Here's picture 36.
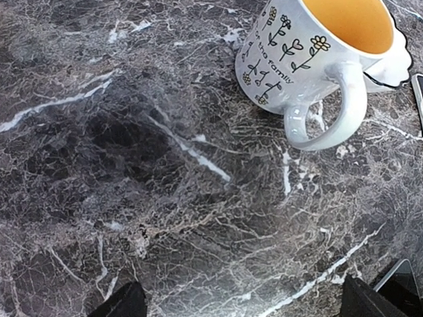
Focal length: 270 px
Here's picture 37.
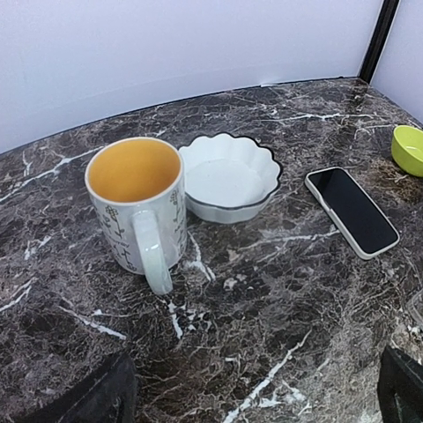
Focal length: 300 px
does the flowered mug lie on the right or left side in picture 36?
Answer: right
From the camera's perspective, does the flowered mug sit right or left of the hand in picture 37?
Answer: left
